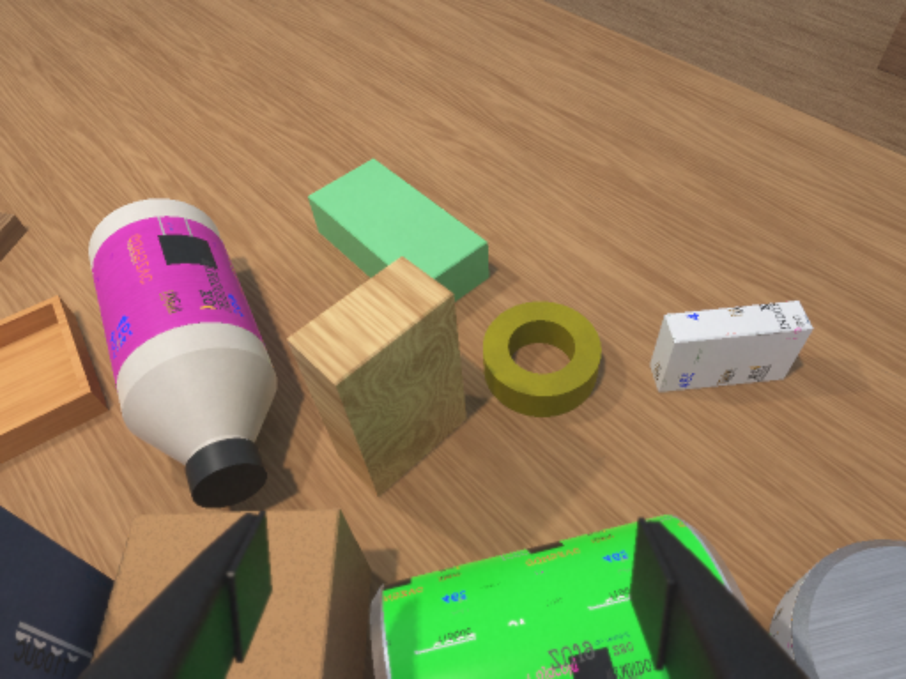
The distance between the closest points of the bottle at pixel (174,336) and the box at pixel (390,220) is 53 mm.
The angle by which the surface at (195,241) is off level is 43°.
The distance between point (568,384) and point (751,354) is 83 mm.
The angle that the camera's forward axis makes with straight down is 37°.
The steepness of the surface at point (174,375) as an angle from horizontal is 33°.
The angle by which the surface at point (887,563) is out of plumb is 90°.
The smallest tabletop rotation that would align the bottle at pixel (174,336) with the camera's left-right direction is 64°.
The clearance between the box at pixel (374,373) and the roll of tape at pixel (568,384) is 18 mm.
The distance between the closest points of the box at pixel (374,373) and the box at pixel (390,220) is 38 mm.
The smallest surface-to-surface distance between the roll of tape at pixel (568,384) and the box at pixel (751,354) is 26 mm.
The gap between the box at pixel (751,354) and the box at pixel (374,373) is 93 mm.
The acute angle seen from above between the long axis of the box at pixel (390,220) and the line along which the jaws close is 48°.
